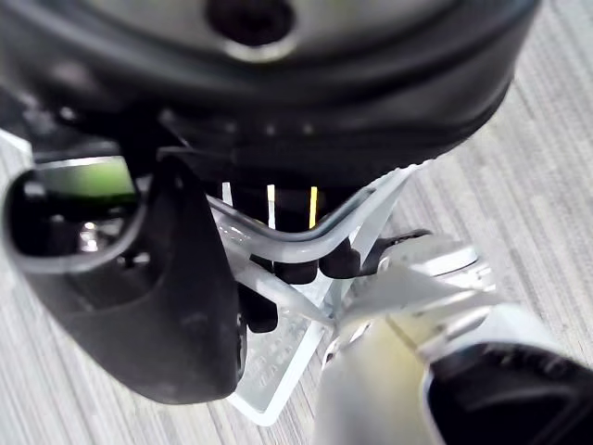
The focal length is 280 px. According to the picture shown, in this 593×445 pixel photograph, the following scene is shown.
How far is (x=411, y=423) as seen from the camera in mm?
71

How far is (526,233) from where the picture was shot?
59.2cm

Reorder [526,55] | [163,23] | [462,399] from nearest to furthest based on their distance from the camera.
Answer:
[163,23], [462,399], [526,55]

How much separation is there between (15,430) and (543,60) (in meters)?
1.705

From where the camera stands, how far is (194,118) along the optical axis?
4.9cm

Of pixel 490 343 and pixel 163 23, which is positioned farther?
pixel 490 343

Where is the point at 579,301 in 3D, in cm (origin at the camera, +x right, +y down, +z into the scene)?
(58.3, 15.9, 57.7)

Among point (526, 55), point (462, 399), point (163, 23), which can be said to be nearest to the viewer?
point (163, 23)

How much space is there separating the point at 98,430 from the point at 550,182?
123.2 cm

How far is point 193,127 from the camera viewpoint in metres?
0.050

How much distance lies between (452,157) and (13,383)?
134.4 centimetres

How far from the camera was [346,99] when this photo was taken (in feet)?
0.158

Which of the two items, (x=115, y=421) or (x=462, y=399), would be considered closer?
(x=462, y=399)

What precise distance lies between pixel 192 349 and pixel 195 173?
39 mm

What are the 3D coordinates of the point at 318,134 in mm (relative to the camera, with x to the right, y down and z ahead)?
(3, -18, 54)

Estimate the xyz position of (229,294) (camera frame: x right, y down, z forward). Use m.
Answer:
(-0.018, 0.017, 0.069)

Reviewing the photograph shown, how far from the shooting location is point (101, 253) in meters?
0.044

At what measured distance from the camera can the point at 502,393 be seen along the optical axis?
6.1 centimetres

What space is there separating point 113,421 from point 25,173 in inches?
37.02

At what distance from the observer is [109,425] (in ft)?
2.338

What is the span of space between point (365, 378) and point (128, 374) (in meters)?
0.076

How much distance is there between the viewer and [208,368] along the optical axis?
0.069 m

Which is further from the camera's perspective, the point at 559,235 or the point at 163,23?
the point at 559,235
